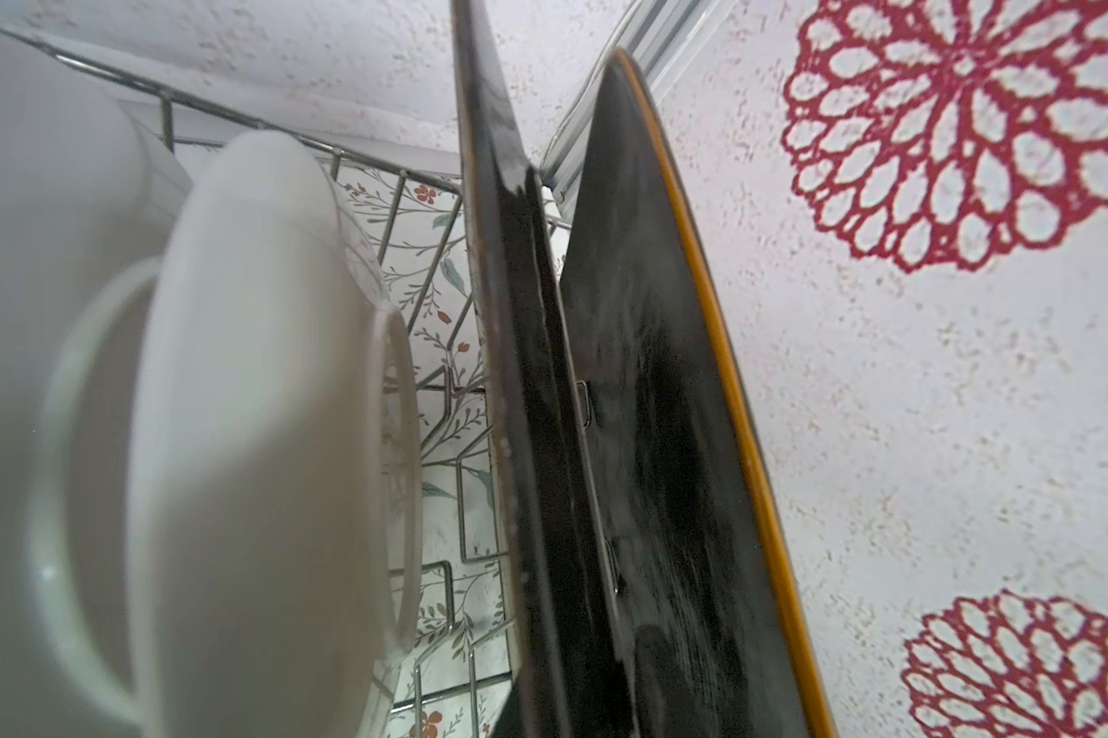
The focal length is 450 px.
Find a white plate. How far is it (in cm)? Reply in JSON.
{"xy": [262, 617], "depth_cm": 7.7}
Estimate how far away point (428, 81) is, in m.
0.35
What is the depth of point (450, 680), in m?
0.24
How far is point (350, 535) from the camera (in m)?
0.10
